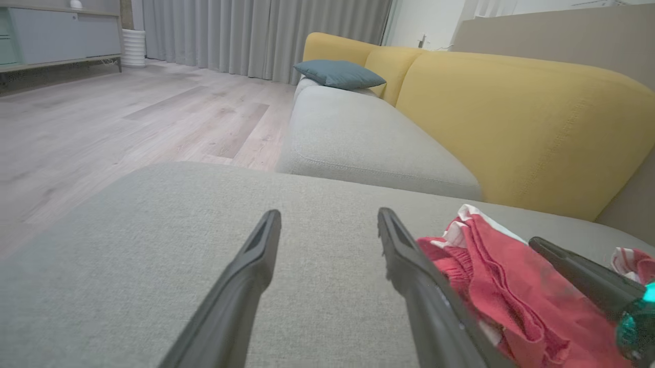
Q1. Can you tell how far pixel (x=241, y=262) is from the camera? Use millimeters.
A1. 76

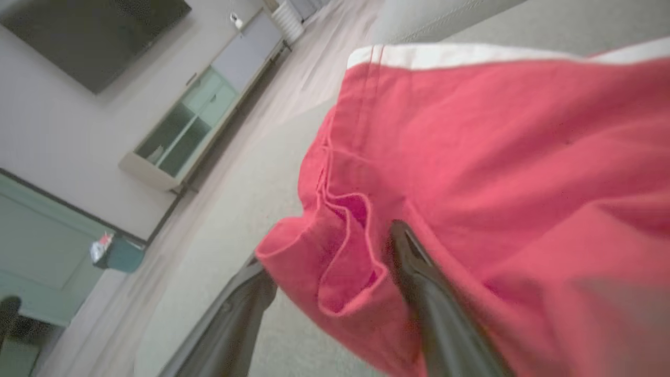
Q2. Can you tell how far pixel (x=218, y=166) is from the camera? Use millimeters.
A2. 2027

